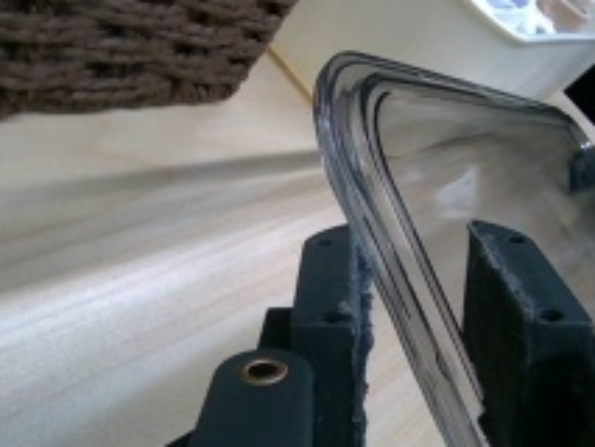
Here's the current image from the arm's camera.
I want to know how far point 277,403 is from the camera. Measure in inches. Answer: 2.6 inches
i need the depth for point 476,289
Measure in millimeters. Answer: 95 millimeters
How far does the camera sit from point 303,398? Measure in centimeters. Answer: 6.7 centimeters
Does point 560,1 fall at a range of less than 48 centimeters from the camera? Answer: Yes
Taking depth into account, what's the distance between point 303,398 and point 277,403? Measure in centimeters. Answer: 0.3 centimeters
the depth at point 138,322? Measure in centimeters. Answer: 14.9 centimeters
